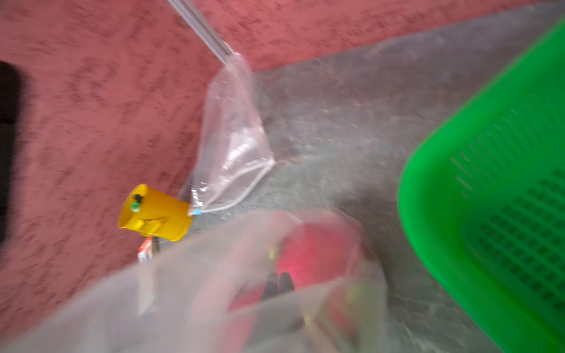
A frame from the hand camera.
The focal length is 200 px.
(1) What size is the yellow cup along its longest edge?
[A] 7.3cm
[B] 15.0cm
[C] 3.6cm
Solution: [B]
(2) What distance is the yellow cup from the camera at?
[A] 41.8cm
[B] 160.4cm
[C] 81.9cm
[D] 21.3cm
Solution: [A]
